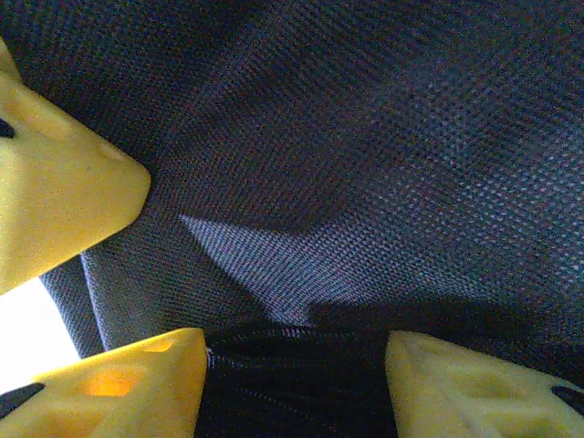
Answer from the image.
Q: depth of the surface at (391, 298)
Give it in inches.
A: ~3.4 in
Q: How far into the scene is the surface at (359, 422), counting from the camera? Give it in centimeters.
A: ~9.6 cm
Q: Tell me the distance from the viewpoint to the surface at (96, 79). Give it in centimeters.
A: ~8.0 cm
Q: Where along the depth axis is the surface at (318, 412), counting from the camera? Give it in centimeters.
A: ~9.8 cm
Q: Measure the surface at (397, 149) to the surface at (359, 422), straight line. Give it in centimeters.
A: ~7.3 cm
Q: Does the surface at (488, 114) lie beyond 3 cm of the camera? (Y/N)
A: Y
